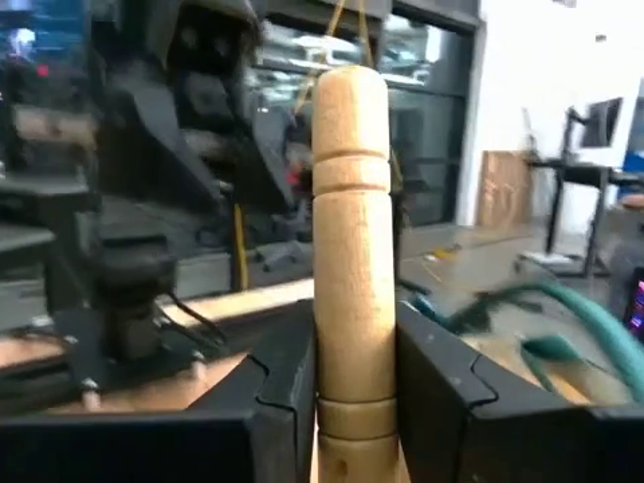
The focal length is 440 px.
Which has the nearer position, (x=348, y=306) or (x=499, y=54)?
(x=348, y=306)

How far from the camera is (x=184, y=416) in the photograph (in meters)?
0.04

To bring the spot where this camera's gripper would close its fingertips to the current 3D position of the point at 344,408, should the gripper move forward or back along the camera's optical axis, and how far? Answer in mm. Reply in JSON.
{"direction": "back", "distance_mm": 25}

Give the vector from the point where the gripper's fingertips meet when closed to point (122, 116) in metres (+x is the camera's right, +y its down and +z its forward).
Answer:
(-0.105, -0.079, 0.099)

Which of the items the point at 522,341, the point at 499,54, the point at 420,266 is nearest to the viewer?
the point at 522,341

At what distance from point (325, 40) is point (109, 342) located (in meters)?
4.15

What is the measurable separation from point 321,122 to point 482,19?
5.84m

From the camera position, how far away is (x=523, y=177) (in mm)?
5360

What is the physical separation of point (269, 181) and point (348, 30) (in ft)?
14.61

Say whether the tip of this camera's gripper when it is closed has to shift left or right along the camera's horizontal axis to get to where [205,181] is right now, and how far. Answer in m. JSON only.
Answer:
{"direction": "left", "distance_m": 0.060}

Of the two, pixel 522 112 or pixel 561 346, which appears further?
pixel 522 112

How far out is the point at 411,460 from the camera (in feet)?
0.27

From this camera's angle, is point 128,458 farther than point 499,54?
No

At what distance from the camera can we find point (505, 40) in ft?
16.44

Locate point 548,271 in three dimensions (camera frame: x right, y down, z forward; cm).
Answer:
(180.0, 24.0, 347.4)

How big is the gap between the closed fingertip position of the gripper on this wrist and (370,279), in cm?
2.5

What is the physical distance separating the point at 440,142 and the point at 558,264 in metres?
2.41

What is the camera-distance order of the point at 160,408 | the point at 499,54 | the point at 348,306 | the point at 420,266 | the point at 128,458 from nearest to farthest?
the point at 128,458 → the point at 348,306 → the point at 160,408 → the point at 420,266 → the point at 499,54

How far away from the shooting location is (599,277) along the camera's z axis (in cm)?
319.3

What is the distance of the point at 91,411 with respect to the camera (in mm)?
392

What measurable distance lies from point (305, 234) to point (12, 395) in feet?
11.33

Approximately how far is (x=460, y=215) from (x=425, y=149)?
99.7 centimetres

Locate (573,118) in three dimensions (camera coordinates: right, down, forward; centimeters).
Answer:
(188.3, -92.0, 325.9)

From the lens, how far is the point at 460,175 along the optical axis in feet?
18.09

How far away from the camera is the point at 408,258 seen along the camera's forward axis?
404.7 centimetres

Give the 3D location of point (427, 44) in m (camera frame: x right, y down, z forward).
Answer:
(1.196, -2.234, 4.931)

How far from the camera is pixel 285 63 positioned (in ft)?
12.84
